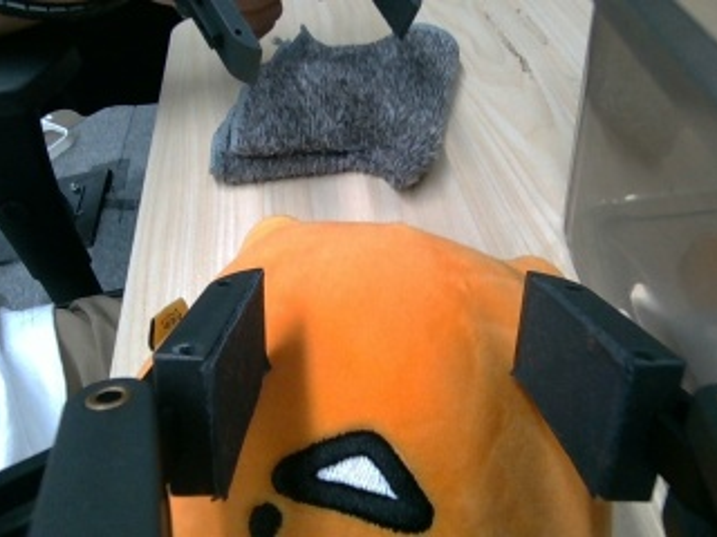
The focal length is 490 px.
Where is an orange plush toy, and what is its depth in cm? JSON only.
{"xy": [386, 352], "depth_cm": 10.4}
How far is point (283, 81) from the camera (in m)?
0.279
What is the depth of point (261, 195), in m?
0.286
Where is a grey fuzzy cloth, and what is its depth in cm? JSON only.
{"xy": [343, 108], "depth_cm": 27.2}
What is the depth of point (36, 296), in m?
1.127
